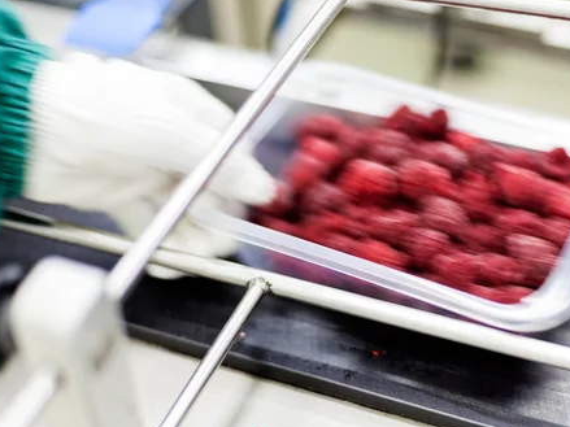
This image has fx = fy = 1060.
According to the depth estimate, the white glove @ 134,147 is 43.7 centimetres from the camera.
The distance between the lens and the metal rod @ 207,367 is 39.3 centimetres.
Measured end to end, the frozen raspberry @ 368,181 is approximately 2.5 centimetres.
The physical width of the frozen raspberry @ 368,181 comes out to 1.7 centimetres.
